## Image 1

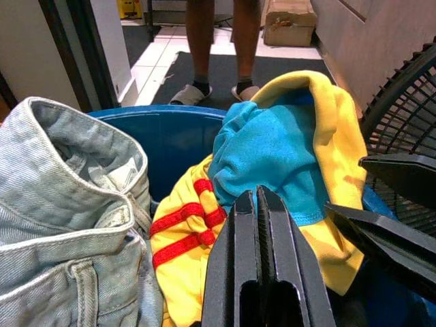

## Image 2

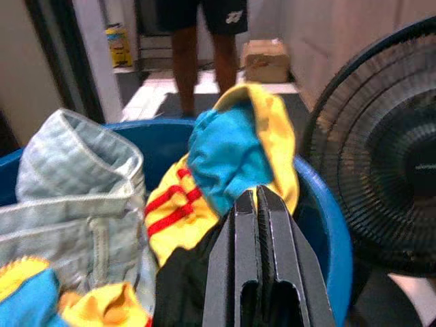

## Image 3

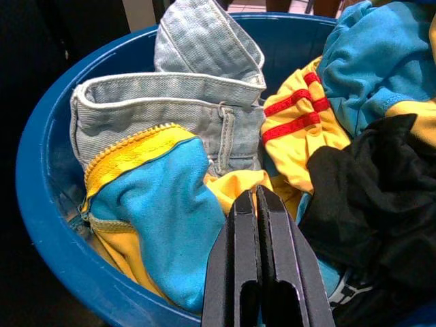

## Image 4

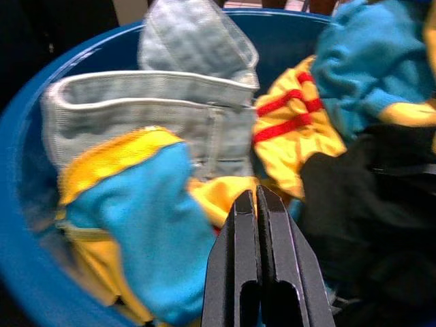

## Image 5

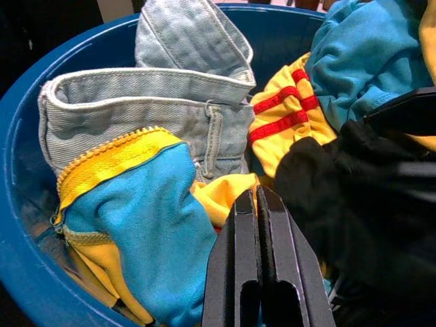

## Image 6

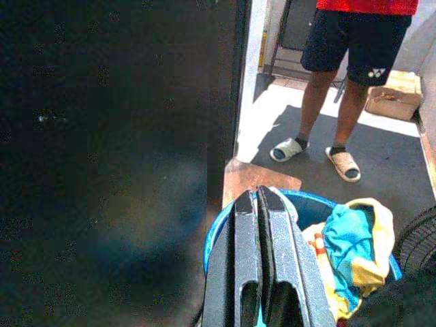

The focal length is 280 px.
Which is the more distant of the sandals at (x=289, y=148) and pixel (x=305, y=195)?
The sandals at (x=289, y=148)
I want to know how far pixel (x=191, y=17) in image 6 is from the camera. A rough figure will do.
27 cm
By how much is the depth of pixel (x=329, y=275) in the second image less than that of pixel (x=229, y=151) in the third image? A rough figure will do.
5 cm
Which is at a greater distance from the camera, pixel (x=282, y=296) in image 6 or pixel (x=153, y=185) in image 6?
Pixel (x=153, y=185) in image 6
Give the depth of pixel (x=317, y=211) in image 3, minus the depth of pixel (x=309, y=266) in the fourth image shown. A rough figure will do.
8 cm
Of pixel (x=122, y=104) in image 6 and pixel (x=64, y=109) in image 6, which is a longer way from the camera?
Pixel (x=122, y=104) in image 6
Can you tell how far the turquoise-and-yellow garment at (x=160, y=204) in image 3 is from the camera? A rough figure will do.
15 cm
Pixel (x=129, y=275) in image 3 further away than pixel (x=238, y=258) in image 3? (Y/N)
Y
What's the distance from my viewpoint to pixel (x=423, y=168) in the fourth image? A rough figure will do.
13 cm
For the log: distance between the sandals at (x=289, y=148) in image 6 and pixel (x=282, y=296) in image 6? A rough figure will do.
154 cm
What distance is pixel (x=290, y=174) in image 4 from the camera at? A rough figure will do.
23 cm
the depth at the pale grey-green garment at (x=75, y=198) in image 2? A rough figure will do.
22 cm
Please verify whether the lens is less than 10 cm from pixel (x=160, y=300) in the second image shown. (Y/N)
N
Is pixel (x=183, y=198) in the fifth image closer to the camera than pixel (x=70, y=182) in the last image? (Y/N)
Y
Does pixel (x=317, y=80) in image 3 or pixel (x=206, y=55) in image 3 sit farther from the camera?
Pixel (x=317, y=80) in image 3
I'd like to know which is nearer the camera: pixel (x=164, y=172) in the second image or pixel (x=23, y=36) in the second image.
Pixel (x=164, y=172) in the second image
